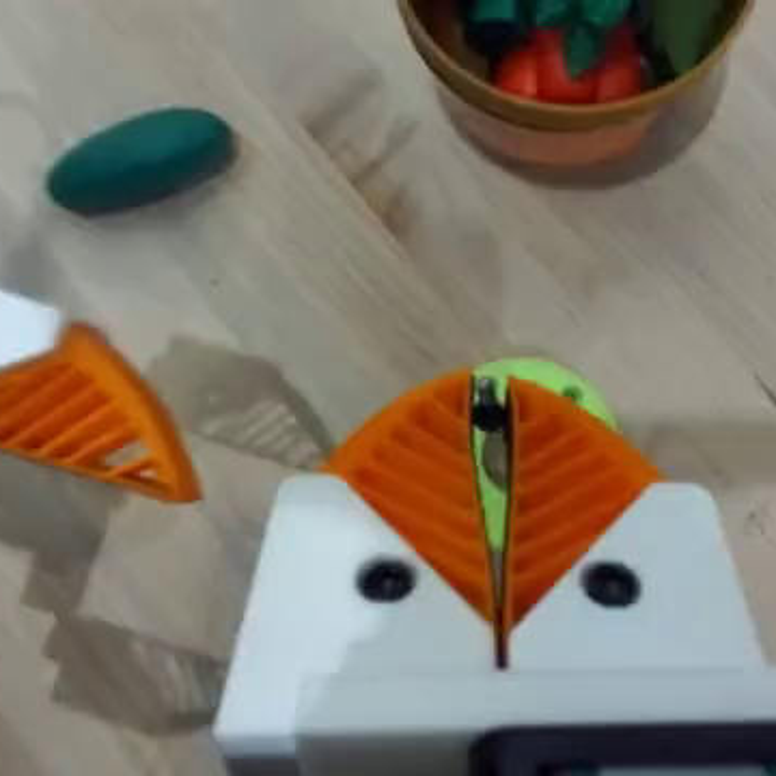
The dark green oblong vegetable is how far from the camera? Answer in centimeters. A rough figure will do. 36
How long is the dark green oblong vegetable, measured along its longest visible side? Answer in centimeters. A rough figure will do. 9
